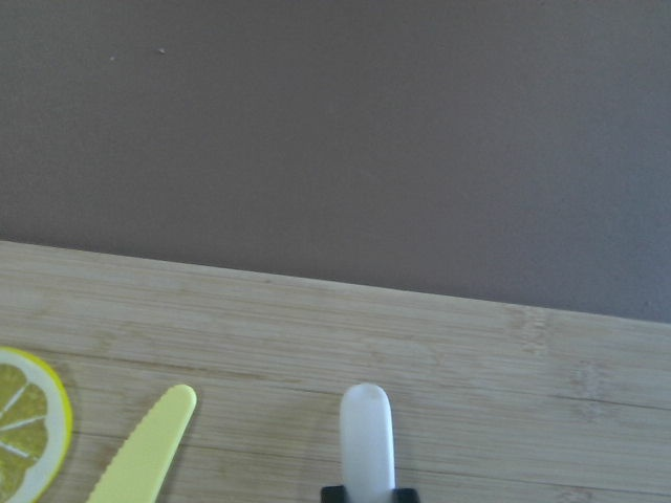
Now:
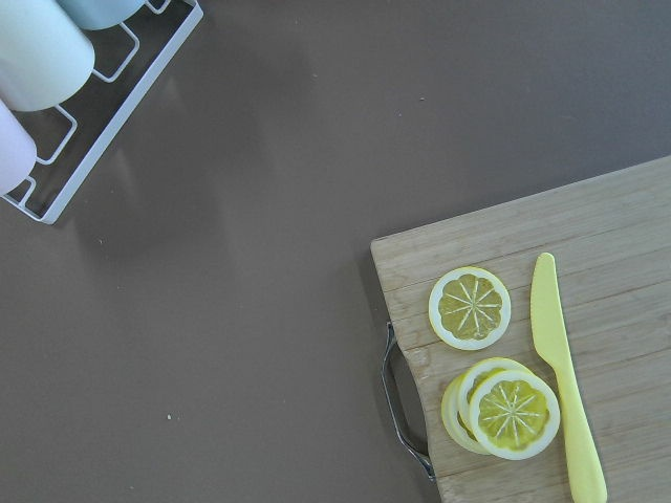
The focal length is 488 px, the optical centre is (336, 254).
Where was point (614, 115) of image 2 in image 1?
[441, 203]
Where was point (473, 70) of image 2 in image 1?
[259, 45]
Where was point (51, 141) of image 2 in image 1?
out of view
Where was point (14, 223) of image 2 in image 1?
out of view
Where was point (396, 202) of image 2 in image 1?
[9, 188]
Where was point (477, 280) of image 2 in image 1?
[25, 386]
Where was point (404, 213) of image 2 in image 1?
[10, 210]
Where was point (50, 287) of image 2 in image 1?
out of view
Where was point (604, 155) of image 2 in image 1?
[394, 258]
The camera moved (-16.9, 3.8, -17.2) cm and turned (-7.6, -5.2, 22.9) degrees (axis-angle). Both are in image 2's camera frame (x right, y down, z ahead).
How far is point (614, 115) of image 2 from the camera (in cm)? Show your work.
Match in image 1: (441, 203)
Lens distortion: small
Without the rotation = (441, 203) rotated by (7.6, 5.2, -22.9) degrees = (448, 88)
Parallax in x = 448 - 614 = -166 px
Pixels from centre = 448 - 336 = 112 px
Depth = (focal length * move right - pixels from centre * move ahead) / parallax = (488 * (-16.9) - 112 * (-17.2)) / (-166) = (-8247.2 - (-1926.4)) / (-166) = -6320.8 / (-166) = 38.1 cm
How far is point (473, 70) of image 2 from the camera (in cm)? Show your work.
Match in image 1: (259, 45)
Lens distortion: small
Without the rotation = (259, 45) rotated by (7.6, 5.2, -22.9) degrees = (208, 11)
Parallax in x = 208 - 473 = -265 px
Pixels from centre = 208 - 336 = -128 px
Depth = (focal length * move right - pixels from centre * move ahead) / parallax = (488 * (-16.9) - (-128) * (-17.2)) / (-265) = (-8247.2 - 2201.6) / (-265) = -10448.8 / (-265) = 39.4 cm
